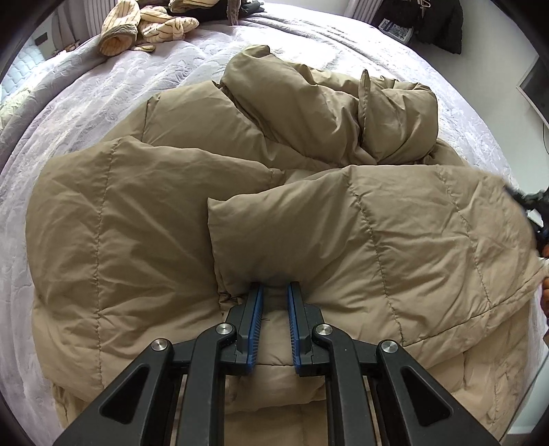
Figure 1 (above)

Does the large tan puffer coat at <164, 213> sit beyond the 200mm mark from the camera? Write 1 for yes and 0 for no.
0
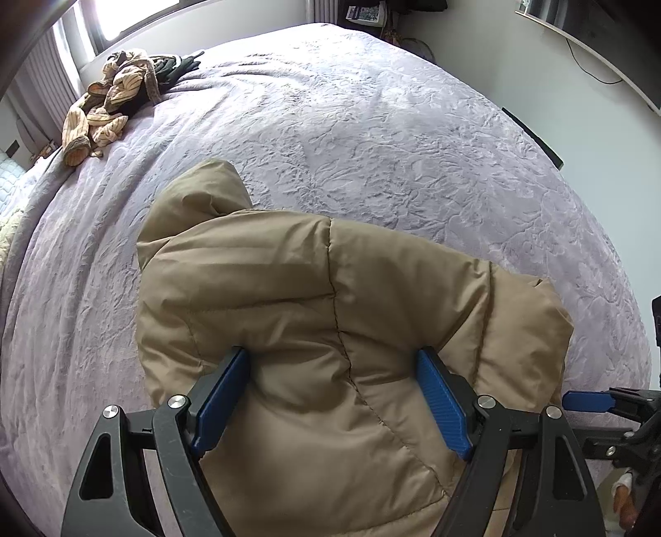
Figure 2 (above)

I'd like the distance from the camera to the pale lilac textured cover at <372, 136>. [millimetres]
371
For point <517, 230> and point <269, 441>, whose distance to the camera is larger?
point <517, 230>
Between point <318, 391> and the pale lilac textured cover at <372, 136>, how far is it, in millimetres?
399
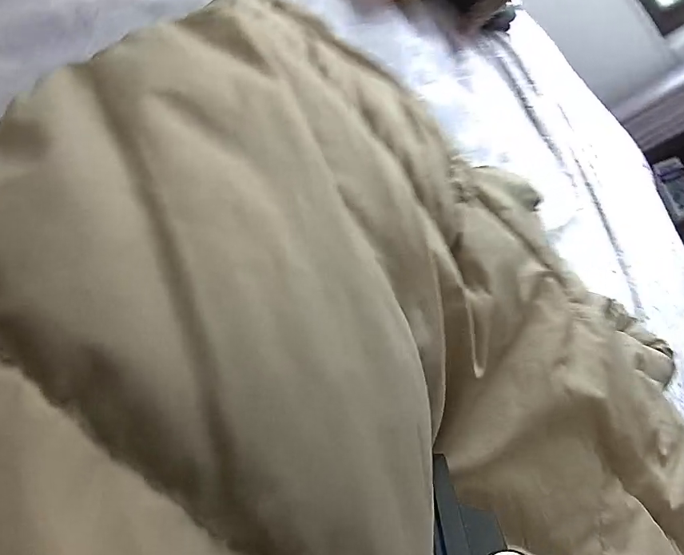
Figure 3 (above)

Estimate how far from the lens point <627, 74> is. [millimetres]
1526
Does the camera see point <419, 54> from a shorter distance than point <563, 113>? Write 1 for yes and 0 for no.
1
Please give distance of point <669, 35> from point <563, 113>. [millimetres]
1304
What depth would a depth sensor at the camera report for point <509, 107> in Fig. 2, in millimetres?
905
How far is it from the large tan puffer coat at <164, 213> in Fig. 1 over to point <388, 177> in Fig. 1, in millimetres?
142
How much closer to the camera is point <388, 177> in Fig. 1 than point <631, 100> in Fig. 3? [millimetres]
1394
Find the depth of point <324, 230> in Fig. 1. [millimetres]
110
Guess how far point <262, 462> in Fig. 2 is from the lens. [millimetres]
85
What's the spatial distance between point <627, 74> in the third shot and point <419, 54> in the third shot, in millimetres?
1550
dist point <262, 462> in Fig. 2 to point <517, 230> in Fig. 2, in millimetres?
374
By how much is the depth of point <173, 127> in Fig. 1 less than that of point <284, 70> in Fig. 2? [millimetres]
417
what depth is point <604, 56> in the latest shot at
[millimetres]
1506
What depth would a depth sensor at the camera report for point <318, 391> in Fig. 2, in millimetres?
101
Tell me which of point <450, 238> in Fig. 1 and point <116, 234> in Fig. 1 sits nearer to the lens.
point <116, 234> in Fig. 1
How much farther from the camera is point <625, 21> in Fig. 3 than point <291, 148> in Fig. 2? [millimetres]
1056
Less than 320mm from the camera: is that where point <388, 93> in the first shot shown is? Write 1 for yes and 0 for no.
1
